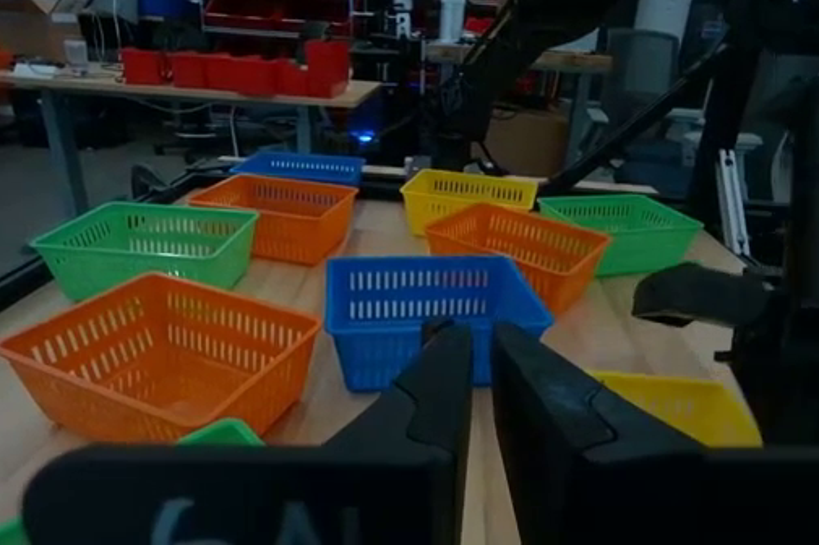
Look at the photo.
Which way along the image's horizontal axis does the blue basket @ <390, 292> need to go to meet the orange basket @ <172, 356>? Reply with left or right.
Left.
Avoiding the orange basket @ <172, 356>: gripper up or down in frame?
Up.
